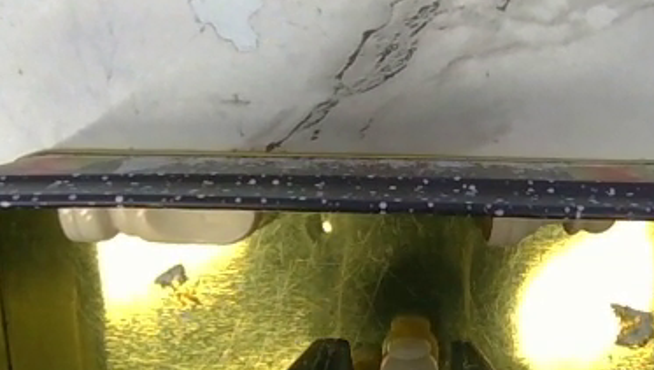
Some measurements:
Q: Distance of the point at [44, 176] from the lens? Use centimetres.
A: 13.2
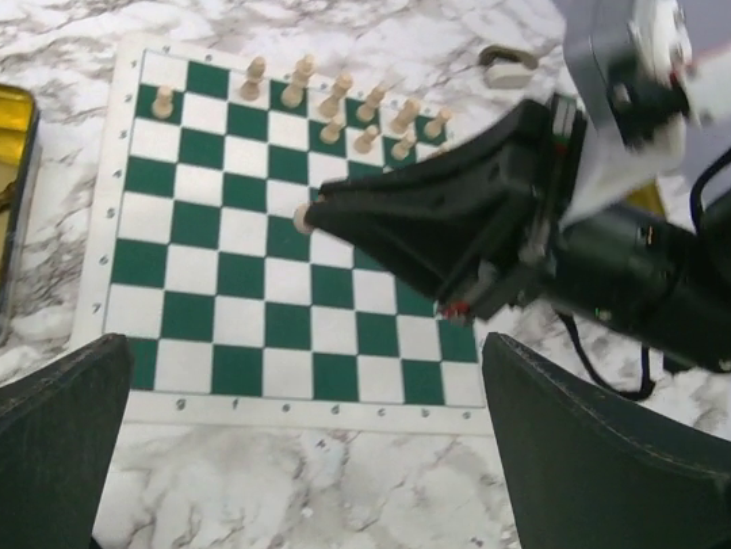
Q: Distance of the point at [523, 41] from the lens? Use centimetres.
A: 73.0
